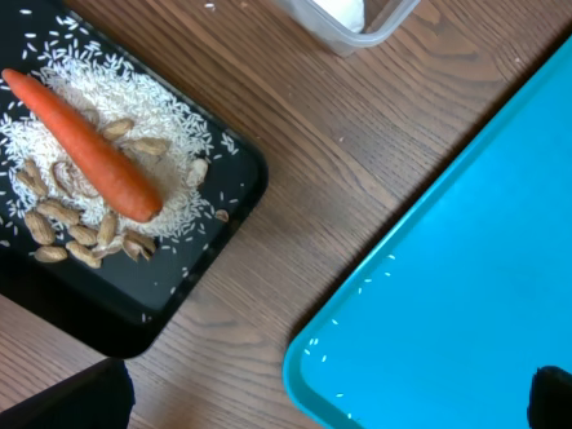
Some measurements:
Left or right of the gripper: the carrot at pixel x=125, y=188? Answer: left
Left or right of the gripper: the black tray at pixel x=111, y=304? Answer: left
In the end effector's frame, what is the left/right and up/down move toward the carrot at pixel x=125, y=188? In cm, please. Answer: left 13.7 and down 2.3
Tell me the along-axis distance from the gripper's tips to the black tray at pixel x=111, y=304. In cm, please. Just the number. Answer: 19.9
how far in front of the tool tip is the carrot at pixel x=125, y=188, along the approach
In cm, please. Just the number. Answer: 19.2
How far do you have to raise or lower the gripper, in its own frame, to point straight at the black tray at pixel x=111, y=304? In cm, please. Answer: down 12.2
